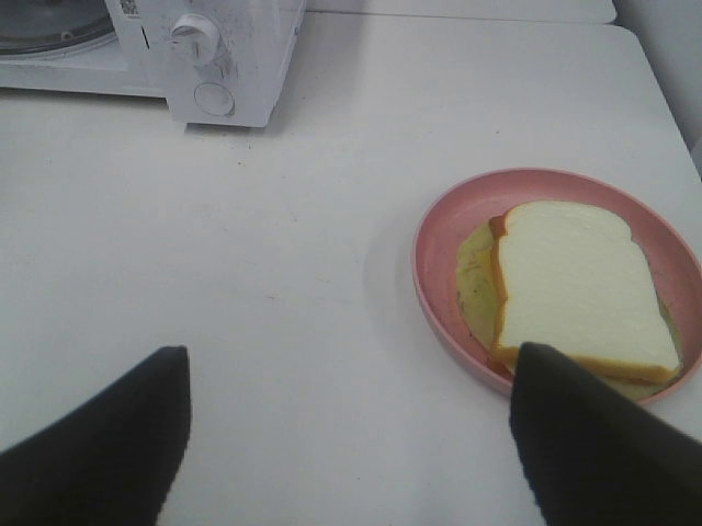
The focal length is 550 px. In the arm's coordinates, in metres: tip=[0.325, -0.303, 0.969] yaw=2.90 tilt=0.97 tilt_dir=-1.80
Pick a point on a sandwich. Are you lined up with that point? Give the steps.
Sandwich: pixel (576, 290)
Going straight down, the gripper lands: below the picture
Offset right in the picture ~ 0.151 m
Offset up in the picture ~ 0.135 m
Picture right, in the arm's axes = (cos(yaw), sin(yaw)) = (cos(2.90), sin(2.90)) = (-0.971, 0.239)
Picture up, in the arm's axes = (-sin(yaw), cos(yaw)) = (-0.239, -0.971)
Move = offset right * picture right + offset up * picture up = 0.151 * (-0.971, 0.239) + 0.135 * (-0.239, -0.971) = (-0.179, -0.095) m
New position = tip + move = (0.325, -0.303) + (-0.179, -0.095) = (0.146, -0.398) m
Length of the move = sqrt((-0.179)**2 + (-0.095)**2) = 0.203 m
Lined up (within 0.02 m)? 0.203 >= 0.02, so no
